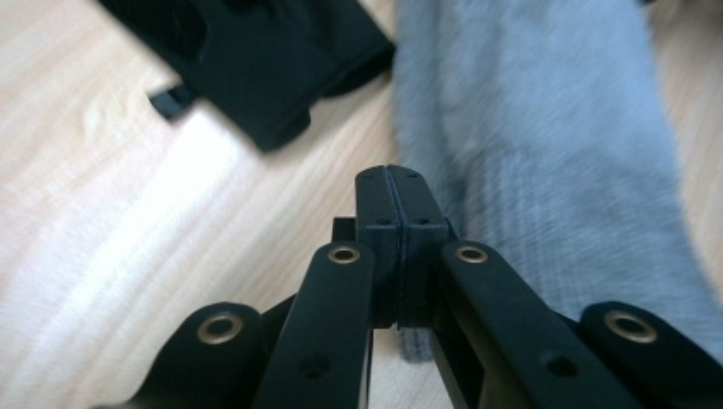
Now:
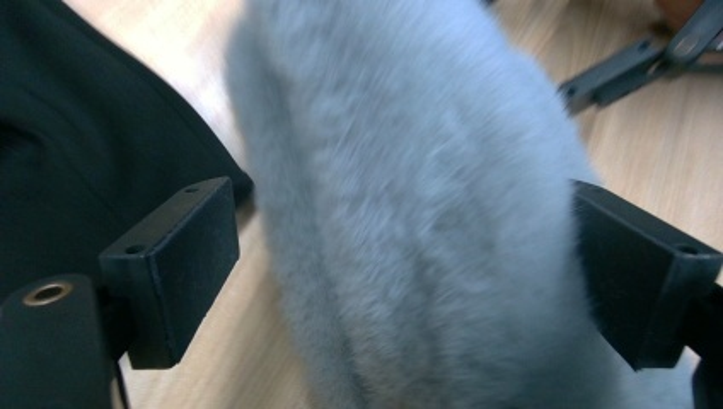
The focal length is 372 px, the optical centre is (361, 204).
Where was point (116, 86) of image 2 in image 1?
out of view
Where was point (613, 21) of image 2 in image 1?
out of view
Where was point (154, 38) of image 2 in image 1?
out of view
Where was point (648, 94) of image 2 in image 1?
[698, 39]
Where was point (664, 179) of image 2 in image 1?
[706, 104]
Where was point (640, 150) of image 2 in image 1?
[686, 80]
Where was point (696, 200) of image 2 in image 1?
out of view
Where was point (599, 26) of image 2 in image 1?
out of view
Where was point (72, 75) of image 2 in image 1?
out of view
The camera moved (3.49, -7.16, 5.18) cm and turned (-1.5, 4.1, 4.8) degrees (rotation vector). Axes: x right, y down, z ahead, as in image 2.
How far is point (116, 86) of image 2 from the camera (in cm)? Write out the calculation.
In image 1: out of view, so can't triangulate
Depth ~ 11.8 cm
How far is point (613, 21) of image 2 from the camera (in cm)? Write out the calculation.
In image 1: out of view, so can't triangulate
Depth ~ 21.8 cm
